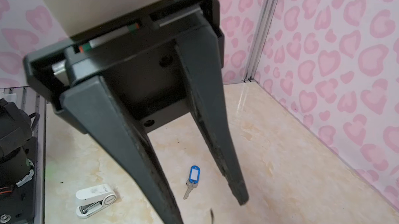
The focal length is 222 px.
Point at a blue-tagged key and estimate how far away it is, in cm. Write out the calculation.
Position in the image: (193, 177)
Endpoints: (187, 198), (197, 165)
Size in pixels = √((197 − 187)² + (198 − 165)²) = 34 px
Actual size ≈ 7.5 cm
Distance = focal length × actual size / size in pixels = 222 × 7.5 / 34 = 49.0 cm
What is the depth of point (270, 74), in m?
0.868
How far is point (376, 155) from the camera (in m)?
0.588
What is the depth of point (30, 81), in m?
0.103
